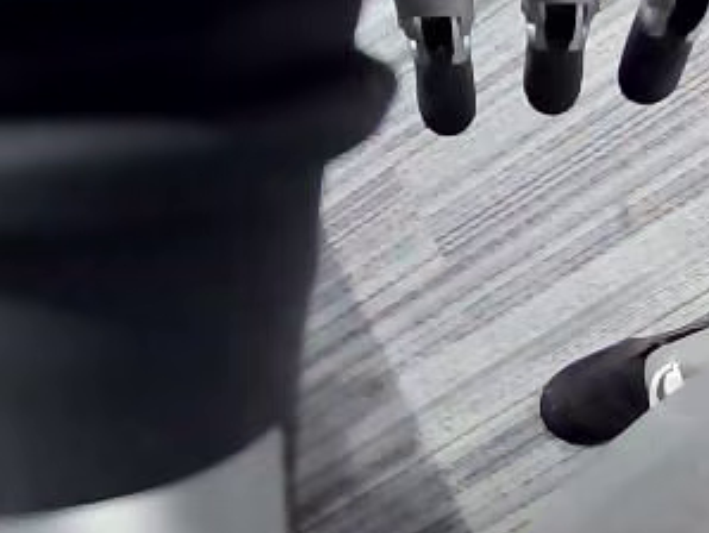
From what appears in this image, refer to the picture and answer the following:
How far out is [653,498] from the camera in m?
0.154

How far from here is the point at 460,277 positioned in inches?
24.86

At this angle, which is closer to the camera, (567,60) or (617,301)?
(567,60)

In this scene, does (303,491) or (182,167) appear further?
(303,491)

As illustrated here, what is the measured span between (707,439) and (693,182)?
43.6cm

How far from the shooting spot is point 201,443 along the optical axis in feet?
0.212

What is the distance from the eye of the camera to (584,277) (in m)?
0.587

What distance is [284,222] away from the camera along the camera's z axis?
2.45 inches

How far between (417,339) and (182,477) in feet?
1.902

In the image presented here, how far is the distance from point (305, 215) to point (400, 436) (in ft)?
1.928

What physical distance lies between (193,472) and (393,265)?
595 mm

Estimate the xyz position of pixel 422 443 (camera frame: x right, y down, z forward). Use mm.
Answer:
(59, 151, 623)

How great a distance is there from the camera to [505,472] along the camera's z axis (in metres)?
0.591

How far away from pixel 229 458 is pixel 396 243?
1.957ft

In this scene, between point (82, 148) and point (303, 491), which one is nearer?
point (82, 148)

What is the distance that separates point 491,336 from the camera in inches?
24.11

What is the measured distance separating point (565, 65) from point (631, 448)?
0.402ft

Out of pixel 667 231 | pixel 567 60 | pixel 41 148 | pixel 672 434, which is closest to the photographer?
pixel 41 148

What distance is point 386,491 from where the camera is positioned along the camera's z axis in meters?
0.631

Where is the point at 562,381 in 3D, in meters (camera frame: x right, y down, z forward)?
(0.163, 0.090, 0.553)

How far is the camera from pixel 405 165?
66.8cm

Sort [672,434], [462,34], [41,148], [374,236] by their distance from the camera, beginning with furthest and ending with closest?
[374,236] > [672,434] > [462,34] > [41,148]

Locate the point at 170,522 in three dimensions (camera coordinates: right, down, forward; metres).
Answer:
(-0.015, 0.022, 0.067)
